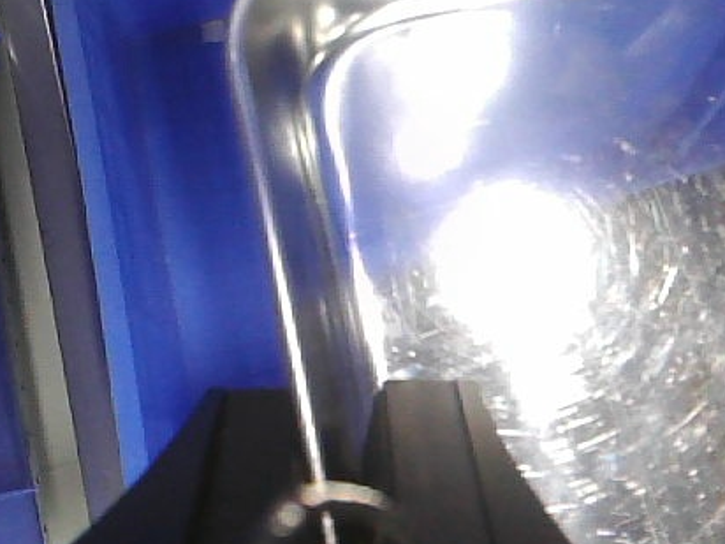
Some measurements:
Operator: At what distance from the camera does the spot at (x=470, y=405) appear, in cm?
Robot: Around 11.0cm.
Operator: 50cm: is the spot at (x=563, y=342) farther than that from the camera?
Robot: No
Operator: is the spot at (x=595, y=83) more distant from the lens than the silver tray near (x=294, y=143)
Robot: Yes
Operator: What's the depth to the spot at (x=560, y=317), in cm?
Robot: Estimated at 19.3cm.
